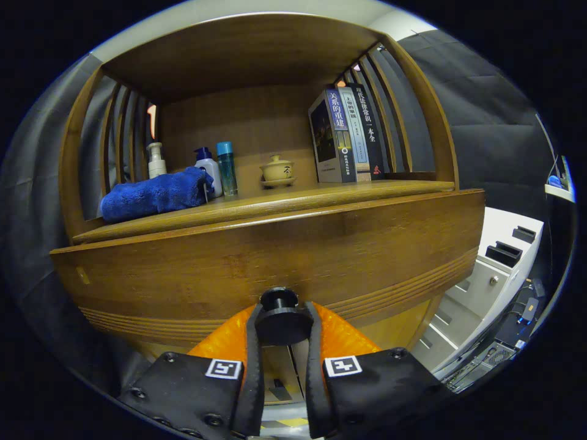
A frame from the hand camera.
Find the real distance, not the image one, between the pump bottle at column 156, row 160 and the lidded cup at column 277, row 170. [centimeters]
~31.3 cm
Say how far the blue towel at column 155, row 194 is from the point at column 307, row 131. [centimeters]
~45.8 cm
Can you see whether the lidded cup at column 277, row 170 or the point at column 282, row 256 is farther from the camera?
the lidded cup at column 277, row 170
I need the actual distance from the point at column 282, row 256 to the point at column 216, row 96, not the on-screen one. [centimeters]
~59.6 cm
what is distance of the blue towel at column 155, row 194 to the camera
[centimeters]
~22.1 cm
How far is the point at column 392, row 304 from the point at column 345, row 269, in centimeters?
~8.5 cm
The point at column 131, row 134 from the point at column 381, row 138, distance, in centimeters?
~57.3 cm
